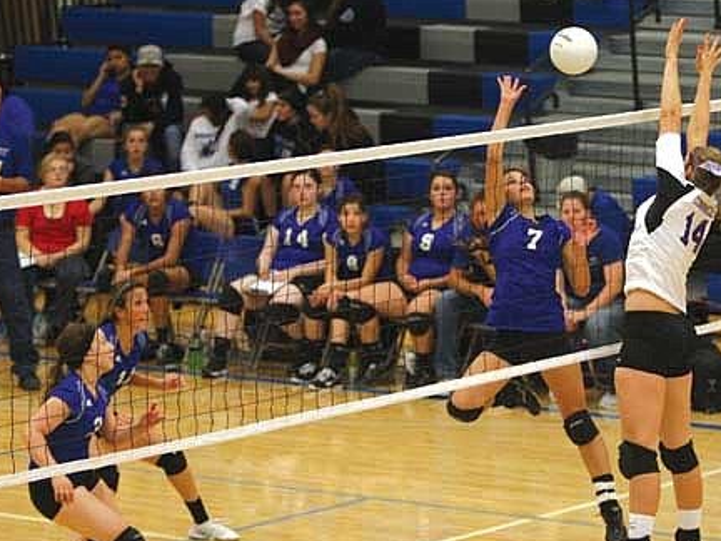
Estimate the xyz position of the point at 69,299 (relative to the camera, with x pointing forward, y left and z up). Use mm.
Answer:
(17701, 2242, -226)

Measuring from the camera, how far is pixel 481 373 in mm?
11009

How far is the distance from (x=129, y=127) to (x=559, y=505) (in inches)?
348

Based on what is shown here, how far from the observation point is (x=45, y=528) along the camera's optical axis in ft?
40.7

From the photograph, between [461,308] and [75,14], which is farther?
[75,14]

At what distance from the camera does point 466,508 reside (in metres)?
12.5

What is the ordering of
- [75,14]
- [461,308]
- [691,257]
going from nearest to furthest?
[691,257], [461,308], [75,14]

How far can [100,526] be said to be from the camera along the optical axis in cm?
1000

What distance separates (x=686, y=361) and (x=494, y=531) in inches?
95.6

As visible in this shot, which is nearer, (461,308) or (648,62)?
(461,308)

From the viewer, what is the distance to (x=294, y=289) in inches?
644

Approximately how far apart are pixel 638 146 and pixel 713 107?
774cm

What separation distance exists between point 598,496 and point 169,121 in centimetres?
974

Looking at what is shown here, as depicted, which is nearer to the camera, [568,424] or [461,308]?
[568,424]

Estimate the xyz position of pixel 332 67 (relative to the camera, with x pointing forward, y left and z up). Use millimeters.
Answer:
(20455, 245, 1811)

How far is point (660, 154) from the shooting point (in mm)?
9840

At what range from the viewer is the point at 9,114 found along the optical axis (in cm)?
1636

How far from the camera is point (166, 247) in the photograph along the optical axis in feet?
57.3

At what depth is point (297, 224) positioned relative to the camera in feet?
53.6

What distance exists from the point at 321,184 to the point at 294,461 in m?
3.02

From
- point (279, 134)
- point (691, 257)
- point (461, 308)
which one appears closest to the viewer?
point (691, 257)

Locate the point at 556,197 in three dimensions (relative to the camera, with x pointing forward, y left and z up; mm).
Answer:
(16935, -1457, 540)

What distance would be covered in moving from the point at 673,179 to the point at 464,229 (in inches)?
232
